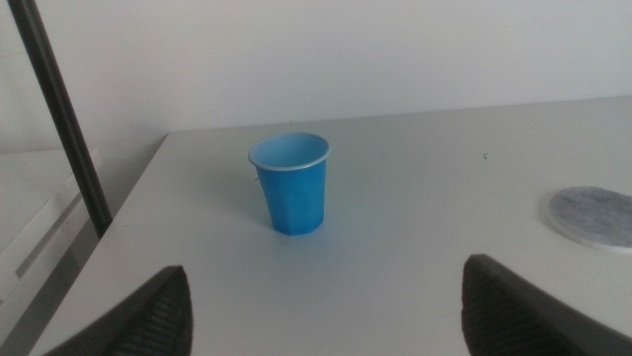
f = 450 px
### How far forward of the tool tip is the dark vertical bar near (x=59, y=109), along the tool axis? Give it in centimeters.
30.7 cm

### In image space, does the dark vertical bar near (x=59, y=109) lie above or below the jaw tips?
Above

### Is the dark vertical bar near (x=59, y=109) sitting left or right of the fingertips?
Left

